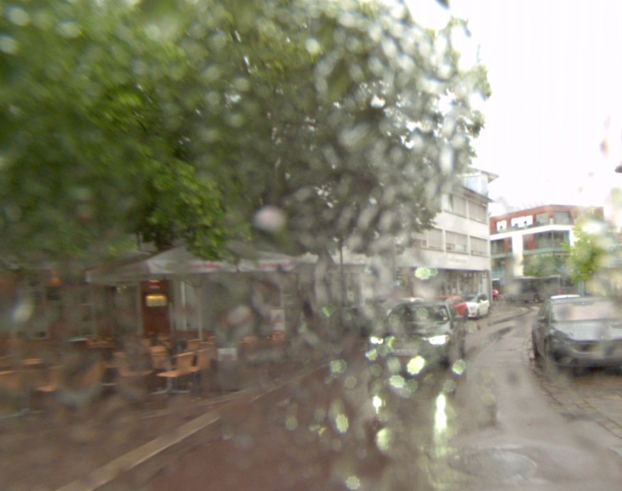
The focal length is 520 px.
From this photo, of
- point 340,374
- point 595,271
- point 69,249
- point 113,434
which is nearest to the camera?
point 113,434

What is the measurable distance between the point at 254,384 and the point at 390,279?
2172 centimetres

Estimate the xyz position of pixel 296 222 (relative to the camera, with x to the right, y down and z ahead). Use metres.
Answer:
(-0.38, -0.68, 17.16)

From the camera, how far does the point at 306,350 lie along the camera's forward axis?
13.9m

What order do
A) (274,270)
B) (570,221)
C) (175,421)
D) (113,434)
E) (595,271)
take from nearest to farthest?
(113,434)
(175,421)
(274,270)
(595,271)
(570,221)

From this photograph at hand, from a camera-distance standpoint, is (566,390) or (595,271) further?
(595,271)

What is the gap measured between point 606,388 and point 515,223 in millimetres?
72368

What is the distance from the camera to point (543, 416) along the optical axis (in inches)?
283

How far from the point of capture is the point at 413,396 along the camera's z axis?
897 centimetres

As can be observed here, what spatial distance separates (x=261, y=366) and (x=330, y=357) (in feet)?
6.28

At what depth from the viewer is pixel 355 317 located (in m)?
19.7

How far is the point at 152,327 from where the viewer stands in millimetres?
17273

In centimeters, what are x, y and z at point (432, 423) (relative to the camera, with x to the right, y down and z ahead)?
(176, 255, 699)

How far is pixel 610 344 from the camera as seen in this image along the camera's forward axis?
8.65 m

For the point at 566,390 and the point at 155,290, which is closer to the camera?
the point at 566,390

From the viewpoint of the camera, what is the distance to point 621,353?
847 cm

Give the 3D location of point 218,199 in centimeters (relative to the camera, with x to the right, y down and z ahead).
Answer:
(-161, -76, 968)

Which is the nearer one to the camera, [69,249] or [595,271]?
[69,249]

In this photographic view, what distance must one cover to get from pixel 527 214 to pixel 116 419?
75.2 meters

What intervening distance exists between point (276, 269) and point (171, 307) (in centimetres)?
683

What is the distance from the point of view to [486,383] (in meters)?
10.0

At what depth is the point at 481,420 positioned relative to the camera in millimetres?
7084

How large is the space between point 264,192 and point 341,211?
4.14m
